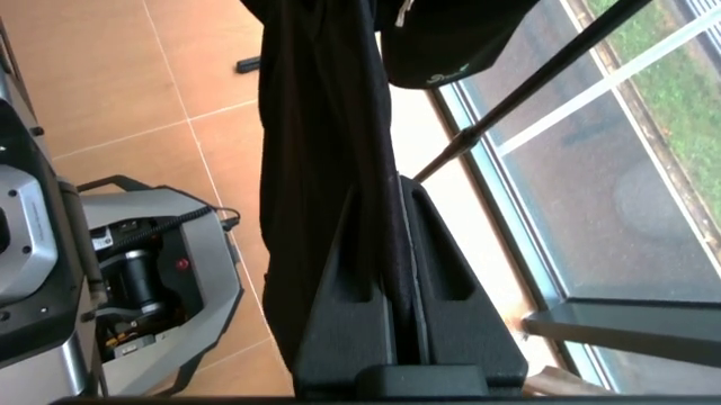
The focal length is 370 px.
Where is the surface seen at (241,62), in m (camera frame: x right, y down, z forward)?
(-0.398, -0.508, 1.293)

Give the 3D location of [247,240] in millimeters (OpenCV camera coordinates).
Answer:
(-348, 118, 1194)

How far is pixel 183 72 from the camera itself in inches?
49.32

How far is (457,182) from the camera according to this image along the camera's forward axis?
142.3 cm

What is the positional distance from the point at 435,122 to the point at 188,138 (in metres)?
0.918

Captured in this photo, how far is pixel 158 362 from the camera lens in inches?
35.18

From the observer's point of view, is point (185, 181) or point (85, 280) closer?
point (85, 280)

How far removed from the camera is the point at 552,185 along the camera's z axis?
1.321 meters

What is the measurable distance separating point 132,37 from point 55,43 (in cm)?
23.0

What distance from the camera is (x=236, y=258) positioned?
1.028m

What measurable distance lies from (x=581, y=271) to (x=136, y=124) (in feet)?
5.310

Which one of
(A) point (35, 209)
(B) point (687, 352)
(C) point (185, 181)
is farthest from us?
(C) point (185, 181)

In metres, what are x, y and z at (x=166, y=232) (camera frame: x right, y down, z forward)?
(-0.499, 0.075, 0.969)

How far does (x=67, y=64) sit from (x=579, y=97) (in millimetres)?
1643

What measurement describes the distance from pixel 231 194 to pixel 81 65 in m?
0.650

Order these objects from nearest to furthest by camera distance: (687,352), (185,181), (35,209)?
(35,209) < (687,352) < (185,181)

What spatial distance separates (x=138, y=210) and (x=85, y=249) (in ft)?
1.767

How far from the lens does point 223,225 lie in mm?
1007

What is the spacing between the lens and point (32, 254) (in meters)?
0.362

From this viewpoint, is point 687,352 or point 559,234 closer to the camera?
point 687,352

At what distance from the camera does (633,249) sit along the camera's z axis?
1088 mm

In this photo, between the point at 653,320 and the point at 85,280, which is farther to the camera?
the point at 653,320

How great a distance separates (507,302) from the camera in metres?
1.374
